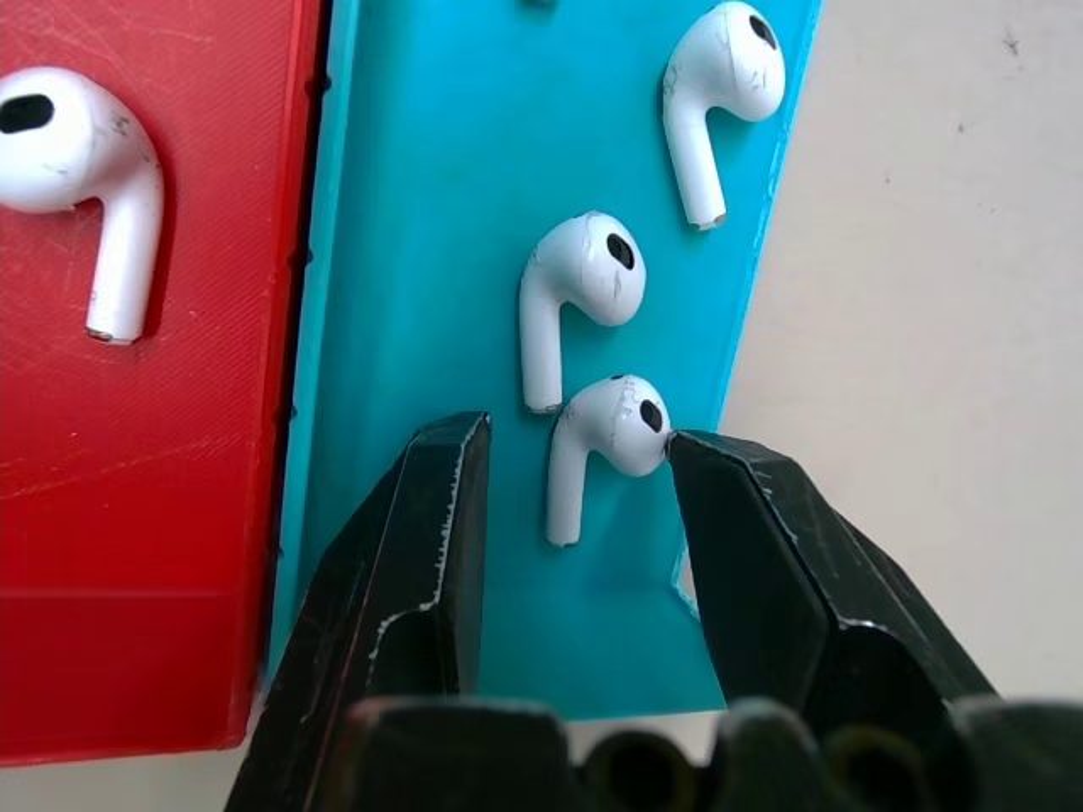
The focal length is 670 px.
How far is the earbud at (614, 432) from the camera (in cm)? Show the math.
Physical size ≈ 2.5 cm
Endpoints: (547, 495), (657, 393)
Size in pixels = √((657 - 547)² + (495 - 393)²) = 150 px
Depth = focal length · physical size / size in pixels = 670 · 2.5 / 150 = 11.2 cm
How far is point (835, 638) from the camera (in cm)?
6.2
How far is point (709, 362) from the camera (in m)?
0.12
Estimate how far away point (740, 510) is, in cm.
7.7
